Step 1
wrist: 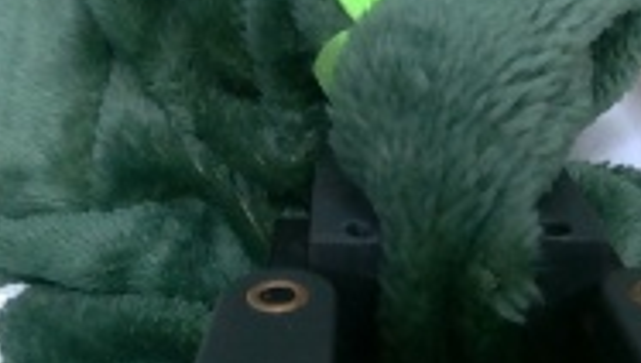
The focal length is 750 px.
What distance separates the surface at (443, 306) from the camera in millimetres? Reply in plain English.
Roughly 80 millimeters.
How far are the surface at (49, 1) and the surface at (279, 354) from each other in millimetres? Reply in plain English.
approx 93 millimeters
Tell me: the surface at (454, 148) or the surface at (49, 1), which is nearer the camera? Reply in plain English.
Going with the surface at (454, 148).
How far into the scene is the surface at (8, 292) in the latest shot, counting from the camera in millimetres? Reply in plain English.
About 165 millimeters.
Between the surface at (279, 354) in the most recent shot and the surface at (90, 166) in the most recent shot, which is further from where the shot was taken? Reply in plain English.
The surface at (90, 166) in the most recent shot is deeper.
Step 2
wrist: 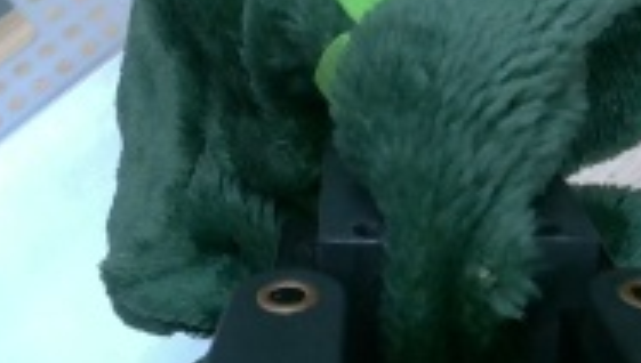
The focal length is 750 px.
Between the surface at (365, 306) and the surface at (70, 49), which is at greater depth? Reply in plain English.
Probably the surface at (70, 49).
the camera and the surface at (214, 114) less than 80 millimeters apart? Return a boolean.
false
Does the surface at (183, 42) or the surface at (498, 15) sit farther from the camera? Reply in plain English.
That would be the surface at (183, 42).
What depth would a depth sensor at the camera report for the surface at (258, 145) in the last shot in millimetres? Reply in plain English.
That's 132 millimeters.
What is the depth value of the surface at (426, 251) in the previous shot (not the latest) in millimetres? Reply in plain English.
Looks like 80 millimeters.
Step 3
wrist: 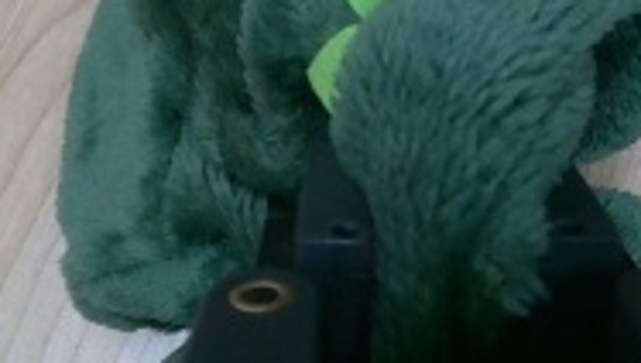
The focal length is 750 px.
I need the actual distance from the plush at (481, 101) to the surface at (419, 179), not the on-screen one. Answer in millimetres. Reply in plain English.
Looks like 11 millimeters.
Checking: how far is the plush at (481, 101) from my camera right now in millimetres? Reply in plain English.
About 81 millimeters from the camera.
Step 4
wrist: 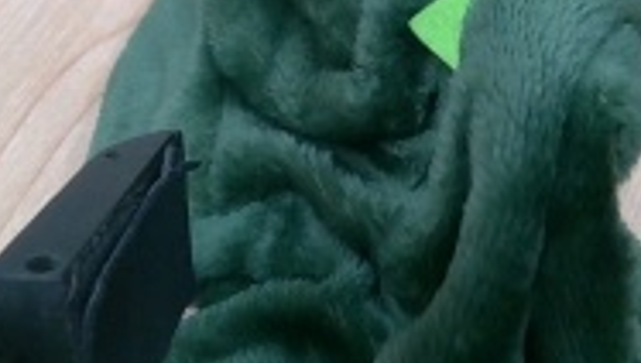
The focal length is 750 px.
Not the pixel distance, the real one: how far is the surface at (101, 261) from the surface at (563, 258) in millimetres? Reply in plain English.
About 49 millimeters, straight-line.
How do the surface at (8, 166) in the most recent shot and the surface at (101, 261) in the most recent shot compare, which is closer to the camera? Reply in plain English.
The surface at (101, 261) in the most recent shot, I think.
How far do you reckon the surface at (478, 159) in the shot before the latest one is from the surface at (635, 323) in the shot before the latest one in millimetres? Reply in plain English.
I'd say 23 millimeters.
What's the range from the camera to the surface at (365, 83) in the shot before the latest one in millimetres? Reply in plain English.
That's 86 millimeters.
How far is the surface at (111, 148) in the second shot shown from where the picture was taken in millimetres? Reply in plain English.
About 355 millimeters.
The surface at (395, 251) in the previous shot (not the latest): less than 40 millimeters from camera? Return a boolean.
false
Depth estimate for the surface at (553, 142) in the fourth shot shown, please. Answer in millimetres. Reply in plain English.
Roughly 79 millimeters from the viewpoint.
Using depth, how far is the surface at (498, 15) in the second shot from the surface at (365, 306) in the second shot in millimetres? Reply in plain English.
Close to 36 millimeters.
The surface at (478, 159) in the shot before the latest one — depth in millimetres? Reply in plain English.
81 millimeters, roughly.
